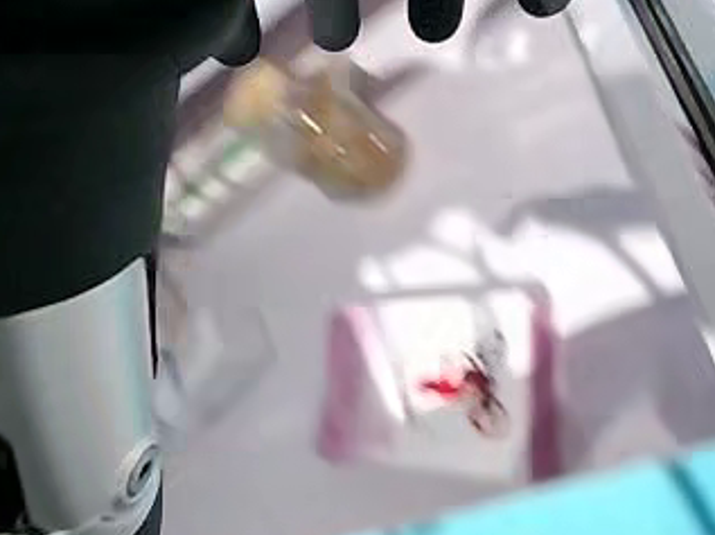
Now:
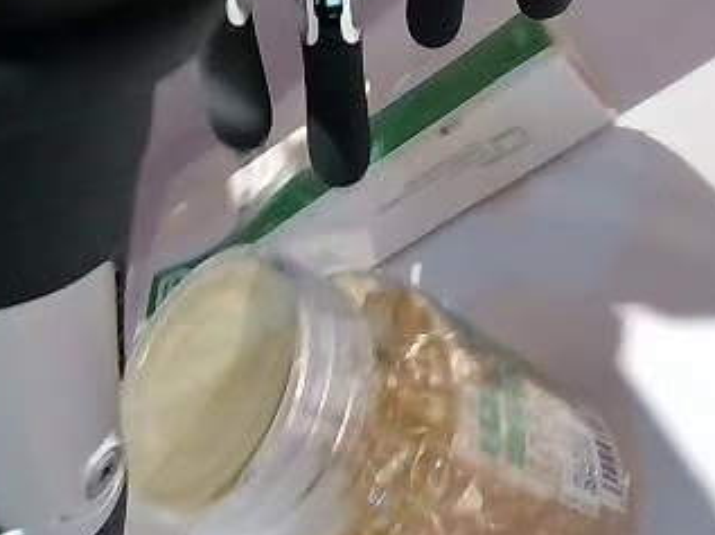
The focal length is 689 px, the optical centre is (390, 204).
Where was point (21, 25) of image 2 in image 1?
on the gripper
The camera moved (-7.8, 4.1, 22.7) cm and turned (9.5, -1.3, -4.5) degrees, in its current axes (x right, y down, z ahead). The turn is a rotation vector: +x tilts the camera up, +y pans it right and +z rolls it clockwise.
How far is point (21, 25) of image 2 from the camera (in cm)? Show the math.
Match in image 1: it moves with the camera, so can't triangulate
Estimated depth ≈ 4.6 cm
